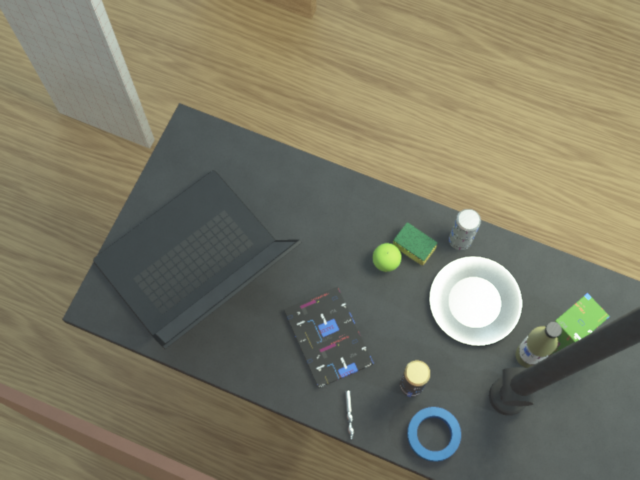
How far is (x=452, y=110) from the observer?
10.127 feet

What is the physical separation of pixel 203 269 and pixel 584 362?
903 mm

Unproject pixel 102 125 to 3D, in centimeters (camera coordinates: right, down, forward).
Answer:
(-72.2, -38.0, 301.9)

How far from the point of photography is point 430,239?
208.2cm

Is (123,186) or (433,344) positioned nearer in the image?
(433,344)

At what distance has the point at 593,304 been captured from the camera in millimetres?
1897

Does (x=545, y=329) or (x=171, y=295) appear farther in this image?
(x=171, y=295)

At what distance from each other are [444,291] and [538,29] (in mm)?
1497

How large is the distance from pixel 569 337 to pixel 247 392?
2.291 ft

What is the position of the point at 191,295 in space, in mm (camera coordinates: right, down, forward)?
(-291, 126, 2063)

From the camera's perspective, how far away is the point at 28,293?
286.4cm

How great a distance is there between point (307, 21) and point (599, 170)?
1127mm

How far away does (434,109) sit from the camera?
3088mm

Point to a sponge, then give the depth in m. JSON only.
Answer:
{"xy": [414, 244], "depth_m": 2.078}

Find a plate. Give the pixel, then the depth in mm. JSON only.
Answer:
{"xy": [475, 300], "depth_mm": 2067}

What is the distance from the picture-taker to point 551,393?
199.8cm

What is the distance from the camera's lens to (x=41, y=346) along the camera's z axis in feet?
9.204

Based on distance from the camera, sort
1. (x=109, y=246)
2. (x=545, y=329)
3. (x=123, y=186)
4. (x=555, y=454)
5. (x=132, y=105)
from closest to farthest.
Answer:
(x=545, y=329)
(x=555, y=454)
(x=109, y=246)
(x=132, y=105)
(x=123, y=186)

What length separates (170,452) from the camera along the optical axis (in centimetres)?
269.5
